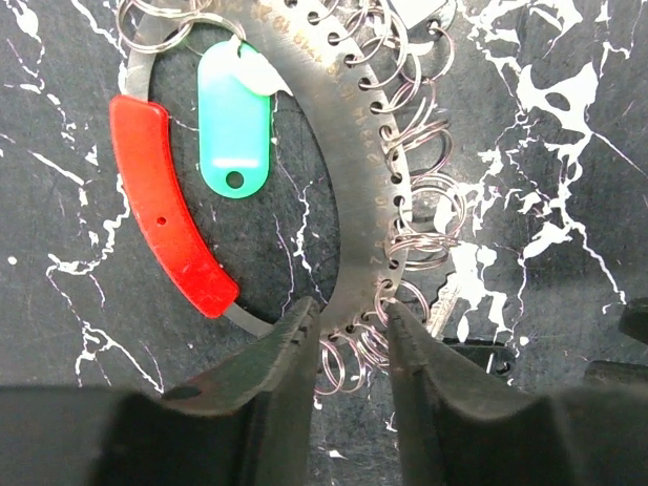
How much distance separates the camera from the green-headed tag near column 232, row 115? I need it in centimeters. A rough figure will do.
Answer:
The depth is 15 cm.
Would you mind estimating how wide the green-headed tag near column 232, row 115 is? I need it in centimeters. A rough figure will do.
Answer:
Close to 2 cm.
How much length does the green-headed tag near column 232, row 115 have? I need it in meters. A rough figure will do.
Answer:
Looks like 0.05 m.
